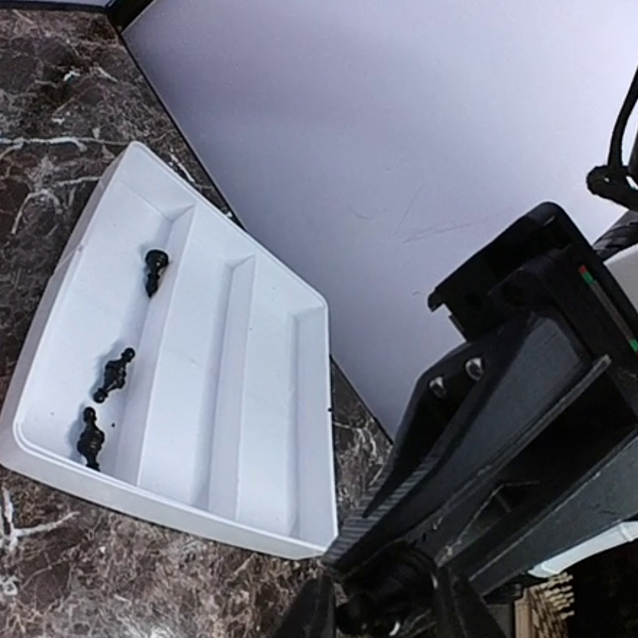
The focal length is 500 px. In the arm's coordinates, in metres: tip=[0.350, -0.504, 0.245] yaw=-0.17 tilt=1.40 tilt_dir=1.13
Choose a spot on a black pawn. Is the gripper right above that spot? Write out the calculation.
Black pawn: at (115, 370)
Where the gripper would land: (14, 625)
Offset right in the image ≈ -0.004 m
Offset up in the image ≈ 0.172 m
Image right, in the arm's axes = (cos(yaw), sin(yaw)) = (cos(-0.17), sin(-0.17)) = (0.986, -0.169)
Image up, in the arm's axes = (-sin(yaw), cos(yaw)) = (0.169, 0.986)
Move = offset right × image right + offset up × image up = -0.004 × (0.986, -0.169) + 0.172 × (0.169, 0.986) = (0.025, 0.170) m
Goal = tip + move = (0.350, -0.504) + (0.025, 0.170) = (0.375, -0.334) m
Distance to move = √(0.025² + 0.170²) = 0.172 m
Lined up (within 0.02 m)? 0.172 ≥ 0.02, so no
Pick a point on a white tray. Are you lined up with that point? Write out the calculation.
White tray: at (218, 447)
Where the gripper would land: (14, 625)
Offset right in the image ≈ 0.097 m
Offset up in the image ≈ 0.176 m
Image right, in the arm's axes = (cos(yaw), sin(yaw)) = (cos(-0.17), sin(-0.17)) = (0.986, -0.169)
Image up, in the arm's axes = (-sin(yaw), cos(yaw)) = (0.169, 0.986)
Move = offset right × image right + offset up × image up = 0.097 × (0.986, -0.169) + 0.176 × (0.169, 0.986) = (0.125, 0.157) m
Goal = tip + move = (0.350, -0.504) + (0.125, 0.157) = (0.475, -0.347) m
Distance to move = √(0.125² + 0.157²) = 0.201 m
Lined up (within 0.02 m)? 0.201 ≥ 0.02, so no
